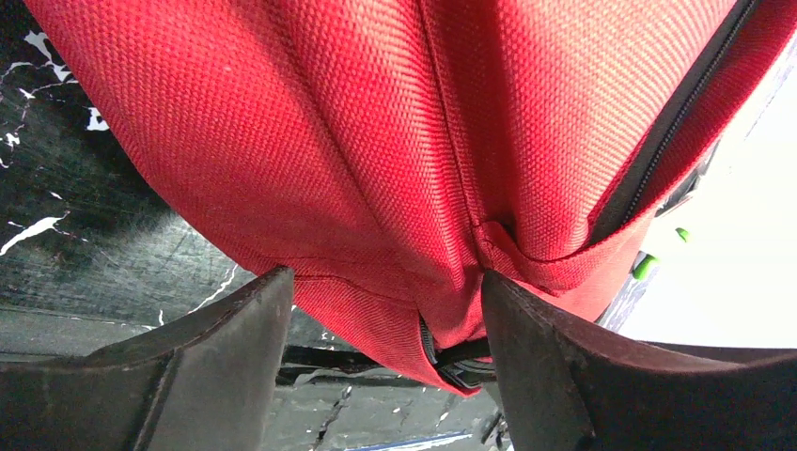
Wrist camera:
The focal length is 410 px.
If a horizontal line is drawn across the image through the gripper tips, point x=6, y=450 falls below it.
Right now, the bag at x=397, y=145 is 6.5 cm from the gripper tips.
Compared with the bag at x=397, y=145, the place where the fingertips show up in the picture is lower.
